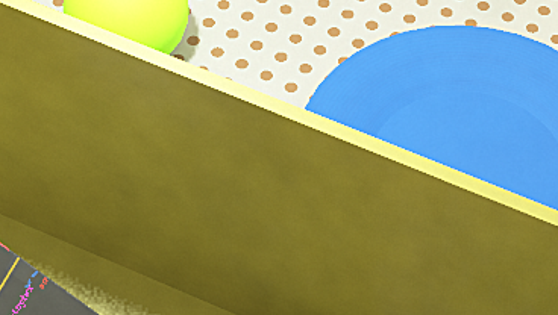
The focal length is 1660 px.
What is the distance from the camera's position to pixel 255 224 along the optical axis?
942 millimetres

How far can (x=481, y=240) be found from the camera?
851mm

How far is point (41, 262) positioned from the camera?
1.053 metres

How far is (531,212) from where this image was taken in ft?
2.678

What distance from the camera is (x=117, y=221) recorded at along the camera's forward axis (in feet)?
3.322

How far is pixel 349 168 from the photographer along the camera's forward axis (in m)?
0.858
